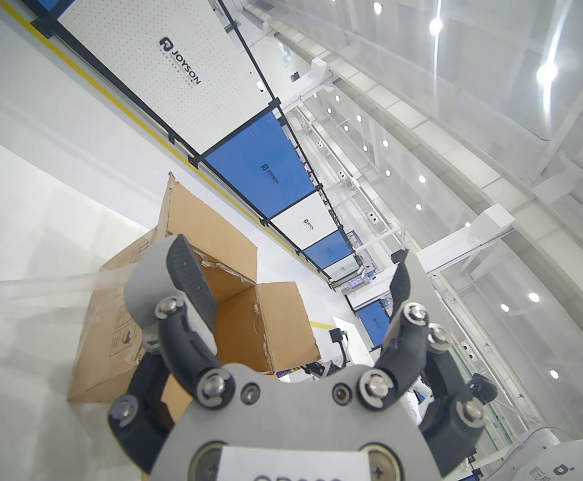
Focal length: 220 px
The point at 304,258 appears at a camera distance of 506.5 centimeters.
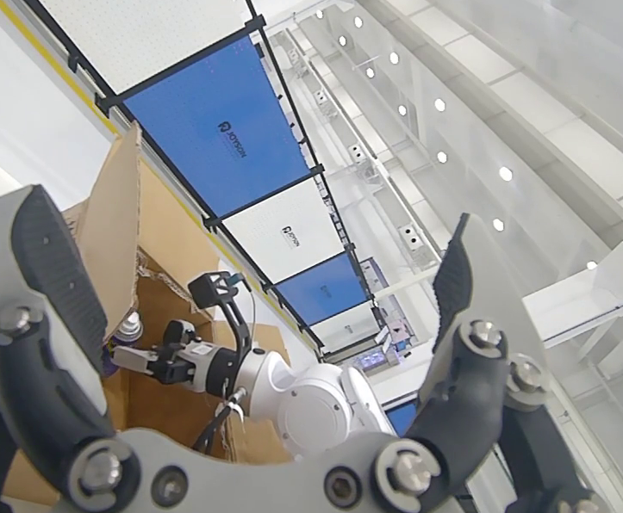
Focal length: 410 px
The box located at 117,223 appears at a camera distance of 31.6 centimeters.
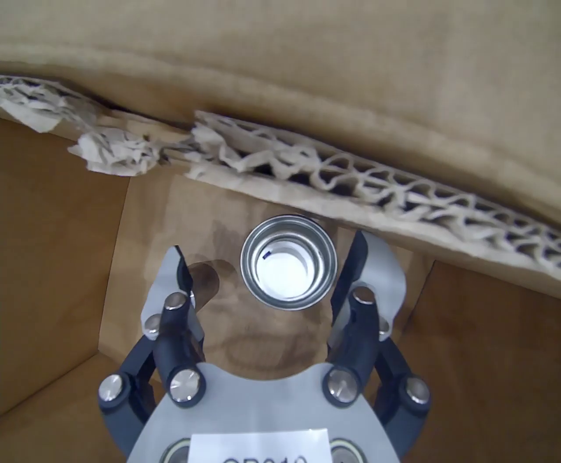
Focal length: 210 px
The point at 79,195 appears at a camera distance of 15.6 centimeters.
